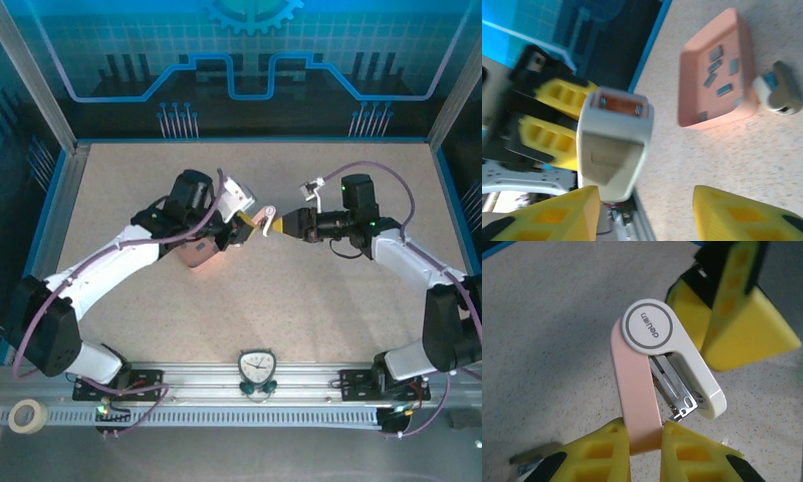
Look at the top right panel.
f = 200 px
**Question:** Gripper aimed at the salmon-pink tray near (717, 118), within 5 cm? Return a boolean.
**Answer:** false

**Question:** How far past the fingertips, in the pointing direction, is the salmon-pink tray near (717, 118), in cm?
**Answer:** about 18.8 cm

